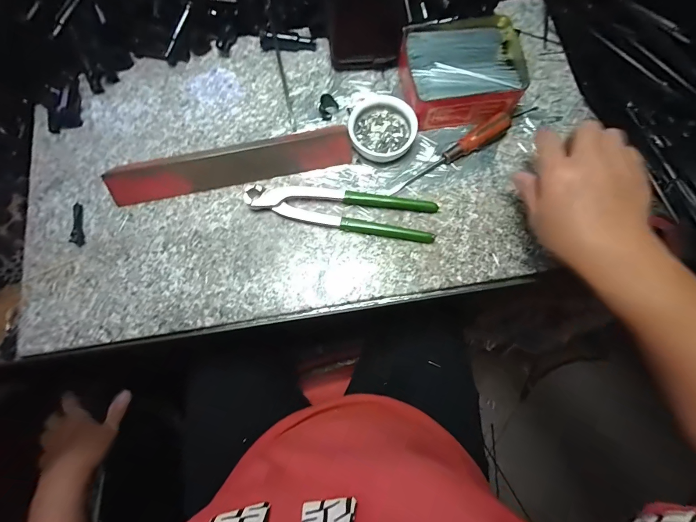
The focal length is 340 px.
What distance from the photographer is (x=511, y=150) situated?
39.1cm

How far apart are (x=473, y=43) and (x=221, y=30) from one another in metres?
0.30

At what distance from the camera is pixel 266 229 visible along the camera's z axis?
14.62 inches

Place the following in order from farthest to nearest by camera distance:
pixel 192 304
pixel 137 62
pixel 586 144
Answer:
pixel 137 62
pixel 192 304
pixel 586 144

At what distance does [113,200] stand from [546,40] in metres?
0.55

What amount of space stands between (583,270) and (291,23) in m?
0.42

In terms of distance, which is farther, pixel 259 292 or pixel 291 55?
pixel 291 55

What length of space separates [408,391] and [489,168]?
1.058 ft

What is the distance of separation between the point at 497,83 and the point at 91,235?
18.57 inches

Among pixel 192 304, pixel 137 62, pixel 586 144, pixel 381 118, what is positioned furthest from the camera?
pixel 137 62

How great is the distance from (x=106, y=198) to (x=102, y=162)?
0.156 ft

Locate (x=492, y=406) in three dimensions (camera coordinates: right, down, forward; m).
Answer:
(0.448, 0.453, 1.069)

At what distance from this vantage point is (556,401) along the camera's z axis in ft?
3.74

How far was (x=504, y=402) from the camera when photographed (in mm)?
1064

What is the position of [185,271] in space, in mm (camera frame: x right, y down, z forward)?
(-170, 11, 361)

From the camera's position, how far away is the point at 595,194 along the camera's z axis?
0.26m

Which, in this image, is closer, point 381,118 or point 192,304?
point 192,304

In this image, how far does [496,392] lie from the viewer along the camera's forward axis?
1.08m

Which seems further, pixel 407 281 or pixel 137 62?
pixel 137 62

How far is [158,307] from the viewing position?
351mm

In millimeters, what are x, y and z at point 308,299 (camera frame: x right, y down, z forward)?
(-41, 40, 351)

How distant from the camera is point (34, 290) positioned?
1.184 ft

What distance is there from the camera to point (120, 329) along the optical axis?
0.35 meters
